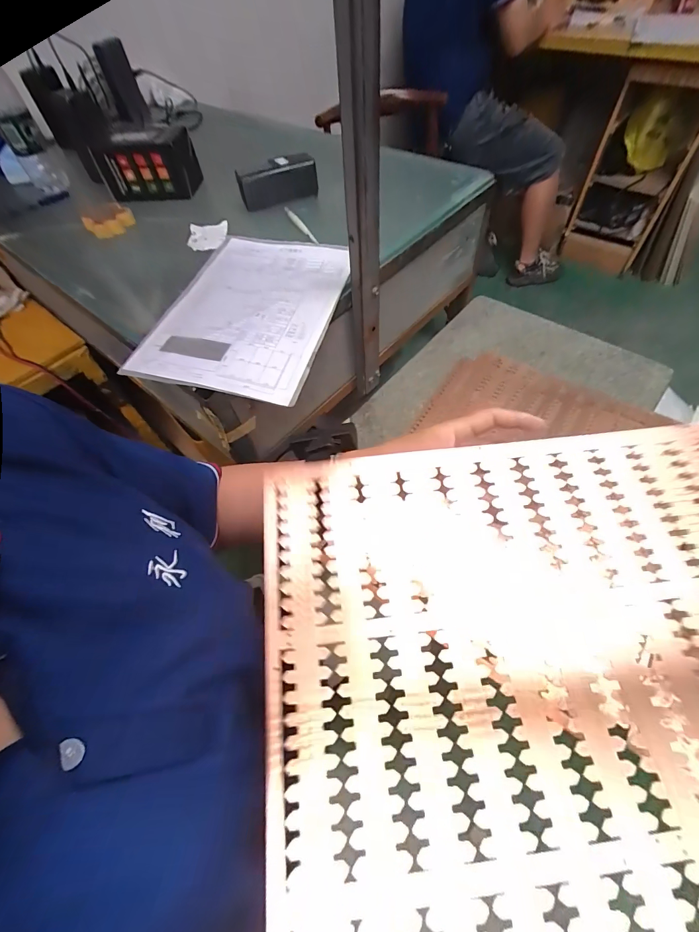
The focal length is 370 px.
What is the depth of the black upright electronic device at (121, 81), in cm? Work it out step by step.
Edges: (106, 38), (141, 126)
Actual span ≈ 23.1 cm
Span in pixels = √((141 - 106)² + (126 - 38)²) = 95 px
Distance = focal length × actual span / span in pixels = 370 × 23.1 / 95 = 90.0 cm
